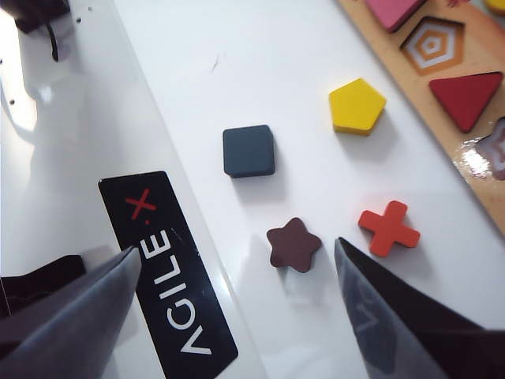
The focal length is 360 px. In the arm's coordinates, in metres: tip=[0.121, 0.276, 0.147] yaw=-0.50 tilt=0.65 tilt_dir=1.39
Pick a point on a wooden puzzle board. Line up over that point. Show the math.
Wooden puzzle board: at (484, 35)
Going straight down, the gripper lands at: (269, 256)
Error right in the image ≈ 0.119 m
Error up in the image ≈ 0.131 m
Image right, in the arm's axes = (cos(yaw), sin(yaw)) = (cos(-0.50), sin(-0.50)) = (0.878, -0.479)
Image up, in the arm's axes = (-sin(yaw), cos(yaw)) = (0.479, 0.878)
Move = error right × image right + error up × image up = 0.119 × (0.878, -0.479) + 0.131 × (0.479, 0.878) = (0.167, 0.058) m
New position = tip + move = (0.121, 0.276) + (0.167, 0.058) = (0.288, 0.334) m
Distance to move = √(0.167² + 0.058²) = 0.177 m
Lined up already (within 0.02 m)? 0.177 ≥ 0.02, so no
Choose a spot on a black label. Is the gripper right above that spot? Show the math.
Black label: at (192, 337)
Going straight down, the gripper lands at: (269, 256)
Error right in the image ≈ -0.066 m
Error up in the image ≈ -0.065 m
Image right, in the arm's axes = (cos(yaw), sin(yaw)) = (cos(-0.50), sin(-0.50)) = (0.878, -0.479)
Image up, in the arm's axes = (-sin(yaw), cos(yaw)) = (0.479, 0.878)
Move = error right × image right + error up × image up = -0.066 × (0.878, -0.479) + (-0.065) × (0.479, 0.878) = (-0.089, -0.025) m
New position = tip + move = (0.121, 0.276) + (-0.089, -0.025) = (0.032, 0.251) m
Distance to move = √((-0.089)² + (-0.025)²) = 0.092 m
Lined up (within 0.02 m)? 0.092 ≥ 0.02, so no
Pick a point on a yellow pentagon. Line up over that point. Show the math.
Yellow pentagon: at (357, 106)
Going straight down, the gripper lands at: (269, 256)
Error right in the image ≈ 0.050 m
Error up in the image ≈ 0.096 m
Image right, in the arm's axes = (cos(yaw), sin(yaw)) = (cos(-0.50), sin(-0.50)) = (0.878, -0.479)
Image up, in the arm's axes = (-sin(yaw), cos(yaw)) = (0.479, 0.878)
Move = error right × image right + error up × image up = 0.050 × (0.878, -0.479) + 0.096 × (0.479, 0.878) = (0.090, 0.060) m
New position = tip + move = (0.121, 0.276) + (0.090, 0.060) = (0.211, 0.336) m
Distance to move = √(0.090² + 0.060²) = 0.108 m
Lined up already (within 0.02 m)? 0.108 ≥ 0.02, so no
